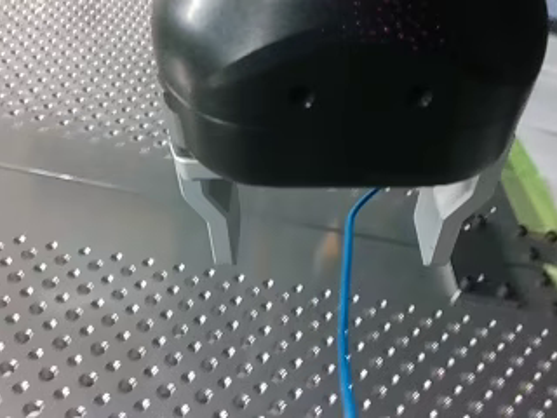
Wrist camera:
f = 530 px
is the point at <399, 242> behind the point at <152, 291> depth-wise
yes
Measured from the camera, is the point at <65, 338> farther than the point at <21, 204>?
no
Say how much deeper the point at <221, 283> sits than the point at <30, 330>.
5.4 cm
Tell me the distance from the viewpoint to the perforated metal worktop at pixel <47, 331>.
29.3 cm
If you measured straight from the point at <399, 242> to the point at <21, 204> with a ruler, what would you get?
27.6 cm
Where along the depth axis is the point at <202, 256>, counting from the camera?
36.1 cm
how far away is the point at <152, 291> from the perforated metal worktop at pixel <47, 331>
6.2 cm
